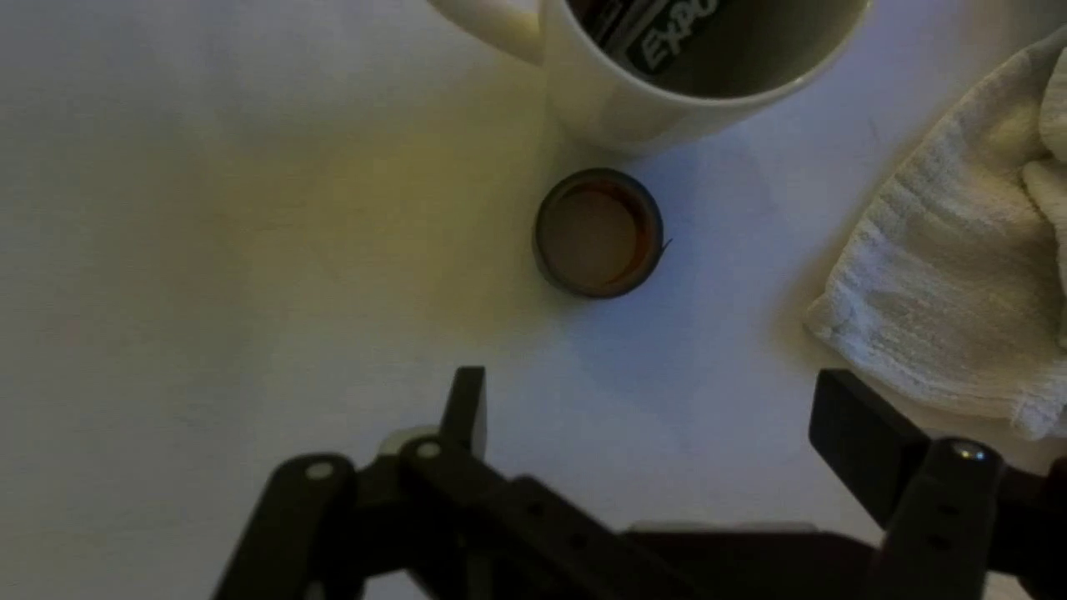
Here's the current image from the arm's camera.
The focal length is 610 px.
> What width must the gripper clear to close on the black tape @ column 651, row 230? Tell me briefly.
Around 0.047 metres, I'd say.
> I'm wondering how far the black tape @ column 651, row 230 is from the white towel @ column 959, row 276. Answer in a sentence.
My estimate is 0.135 metres.
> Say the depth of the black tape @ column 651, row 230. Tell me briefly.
About 0.222 metres.
